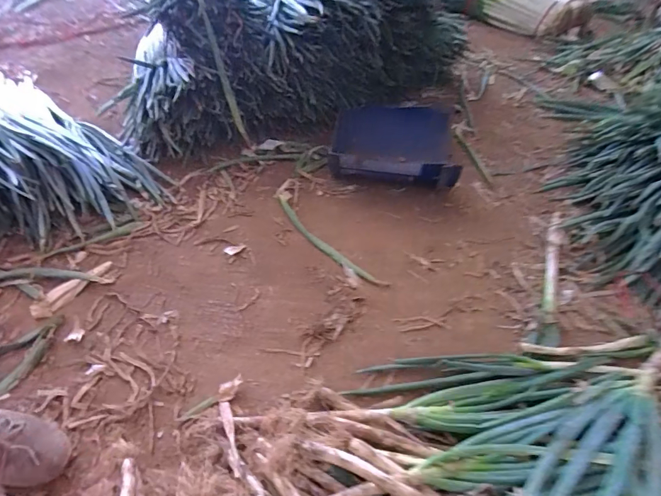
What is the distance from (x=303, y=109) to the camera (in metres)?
1.505

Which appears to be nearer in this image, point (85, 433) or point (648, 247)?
point (85, 433)

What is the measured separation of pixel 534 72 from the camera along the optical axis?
2173mm

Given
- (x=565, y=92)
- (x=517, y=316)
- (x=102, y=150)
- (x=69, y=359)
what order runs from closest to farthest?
1. (x=69, y=359)
2. (x=517, y=316)
3. (x=102, y=150)
4. (x=565, y=92)

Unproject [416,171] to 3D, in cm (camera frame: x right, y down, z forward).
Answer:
(25.3, -22.5, 122.0)

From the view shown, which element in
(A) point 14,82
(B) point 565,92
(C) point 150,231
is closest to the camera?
(C) point 150,231

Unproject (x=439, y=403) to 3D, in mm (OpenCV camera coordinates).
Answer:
(211, 300, 802)

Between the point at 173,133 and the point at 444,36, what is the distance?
47.09 inches

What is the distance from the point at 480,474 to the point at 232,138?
120.3cm

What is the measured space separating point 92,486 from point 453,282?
0.861 metres

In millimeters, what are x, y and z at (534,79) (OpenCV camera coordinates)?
(1040, -857, 2110)

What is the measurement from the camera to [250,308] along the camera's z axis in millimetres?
961

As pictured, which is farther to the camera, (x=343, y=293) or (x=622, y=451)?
(x=343, y=293)

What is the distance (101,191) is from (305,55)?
0.797 metres

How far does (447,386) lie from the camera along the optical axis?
83.9 centimetres

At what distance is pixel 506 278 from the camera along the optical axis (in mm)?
1102

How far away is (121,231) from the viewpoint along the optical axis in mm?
1113

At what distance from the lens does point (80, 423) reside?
0.755 m

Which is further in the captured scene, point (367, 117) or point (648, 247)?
point (367, 117)

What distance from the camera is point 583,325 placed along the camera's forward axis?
1012 mm

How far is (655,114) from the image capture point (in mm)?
1409

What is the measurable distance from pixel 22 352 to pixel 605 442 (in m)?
1.138

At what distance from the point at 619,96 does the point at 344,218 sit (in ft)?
5.709
